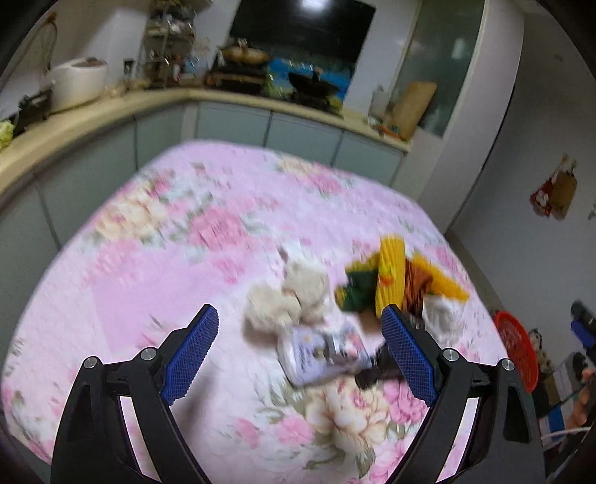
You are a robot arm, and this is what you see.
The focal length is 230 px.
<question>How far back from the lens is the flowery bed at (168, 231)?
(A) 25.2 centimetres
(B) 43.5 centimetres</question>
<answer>A</answer>
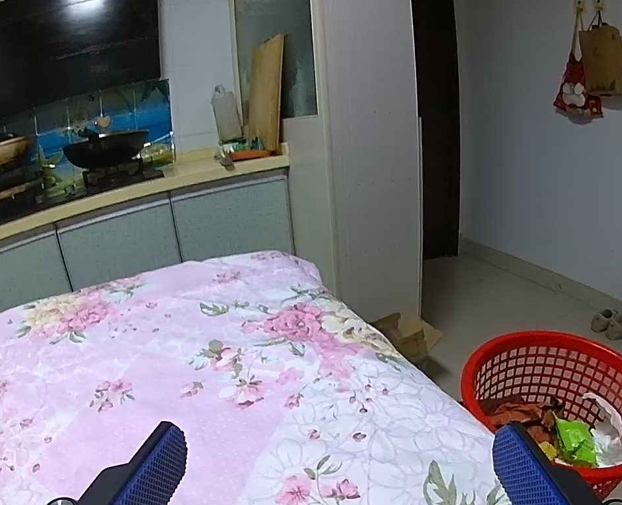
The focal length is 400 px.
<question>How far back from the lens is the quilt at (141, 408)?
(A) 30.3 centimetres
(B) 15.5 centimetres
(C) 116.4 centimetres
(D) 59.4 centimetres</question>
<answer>A</answer>
